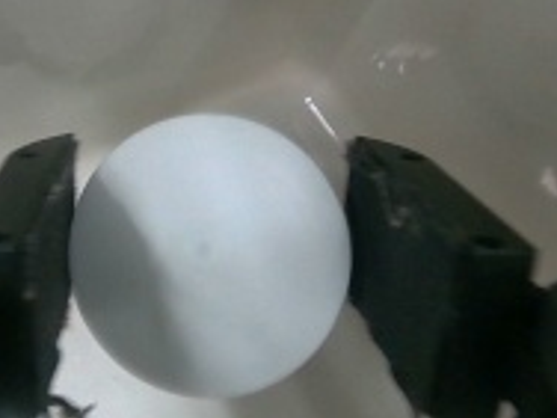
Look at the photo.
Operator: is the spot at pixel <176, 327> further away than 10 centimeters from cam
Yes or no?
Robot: No.
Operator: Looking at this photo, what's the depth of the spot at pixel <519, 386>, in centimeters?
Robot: 7.6 centimeters.
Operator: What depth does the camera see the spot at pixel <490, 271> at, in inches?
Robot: 3.0 inches.
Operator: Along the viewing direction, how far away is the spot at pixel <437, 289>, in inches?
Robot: 3.1 inches.
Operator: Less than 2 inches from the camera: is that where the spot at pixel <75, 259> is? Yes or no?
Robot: No.
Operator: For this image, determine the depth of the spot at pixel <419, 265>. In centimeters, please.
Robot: 8.2 centimeters.
